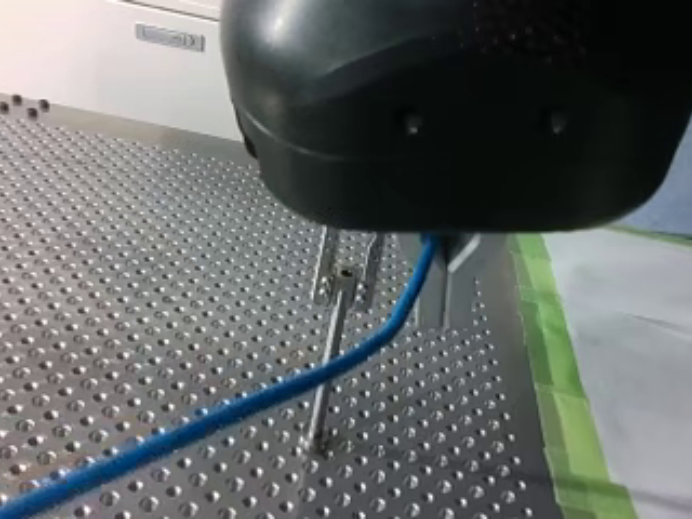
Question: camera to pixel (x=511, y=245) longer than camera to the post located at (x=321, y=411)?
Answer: yep

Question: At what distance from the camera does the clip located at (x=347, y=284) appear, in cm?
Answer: I'd say 34.0 centimeters.

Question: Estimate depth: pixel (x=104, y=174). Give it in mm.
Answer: Around 661 millimeters.

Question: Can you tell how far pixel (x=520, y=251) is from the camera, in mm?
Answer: It's 677 millimeters away.

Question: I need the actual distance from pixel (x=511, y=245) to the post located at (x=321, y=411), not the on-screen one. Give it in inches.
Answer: Just about 14.6 inches.

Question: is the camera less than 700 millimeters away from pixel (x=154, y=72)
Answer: nope

